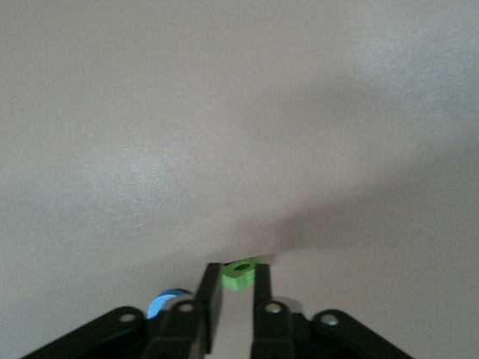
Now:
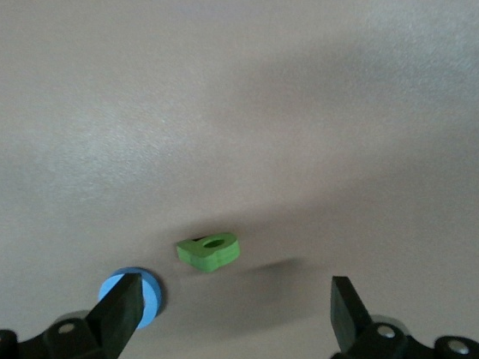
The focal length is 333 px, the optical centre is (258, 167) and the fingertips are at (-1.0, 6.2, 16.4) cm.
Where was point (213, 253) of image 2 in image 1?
[242, 274]
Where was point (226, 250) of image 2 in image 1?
[251, 272]
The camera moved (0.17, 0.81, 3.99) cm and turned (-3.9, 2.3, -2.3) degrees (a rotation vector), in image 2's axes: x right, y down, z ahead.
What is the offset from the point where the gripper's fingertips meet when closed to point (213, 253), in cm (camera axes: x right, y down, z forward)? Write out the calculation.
Same point in image 1: (242, 274)
Lens distortion: small
Corrected for the turn = (242, 274) rotated by (3.9, -2.3, 2.3) degrees = (225, 249)
Parallax in x = 225 − 213 = 12 px
Pixels from centre = 225 − 258 = -33 px
Depth = (focal length × move right − pixels from centre × move ahead) ÷ parallax = (333 × 0.17 − (-33) × 3.99) ÷ 12 = (56.61 − (-131.67)) ÷ 12 = 188.28 ÷ 12 = 15.7 cm
Right of the camera = (x − centre x) × depth ÷ focal length = (213 − 258) × 15.7 ÷ 333 = -2.1 cm
Down from the camera = (y − centre y) × depth ÷ focal length = (253 − 167) × 15.7 ÷ 333 = 4.1 cm
From the fingertips = (right, down, depth) − fingertips = (-2.1, 4.1, 15.7) − (-1.0, 6.2, 16.4) = (-1.1, -2.1, -0.7) cm
Between the fingers? no
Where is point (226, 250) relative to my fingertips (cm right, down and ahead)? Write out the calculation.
Same point in image 1: (251, 272)
Lens distortion: small
Corrected for the turn = (251, 272) rotated by (3.9, -2.3, 2.3) degrees = (234, 247)
Parallax in x = 234 − 226 = 8 px, too small to triangulate
Estimated depth ≈ 15.8 cm
Right of the camera = (x − centre x) × depth ÷ focal length = (226 − 258) × 15.8 ÷ 333 = -1.5 cm
Down from the camera = (y − centre y) × depth ÷ focal length = (250 − 167) × 15.8 ÷ 333 = 3.9 cm
From the fingertips = (right, down, depth) − fingertips = (-1.5, 3.9, 15.8) − (-1.0, 6.2, 16.4) = (-0.5, -2.3, -0.6) cm
Between the fingers? no
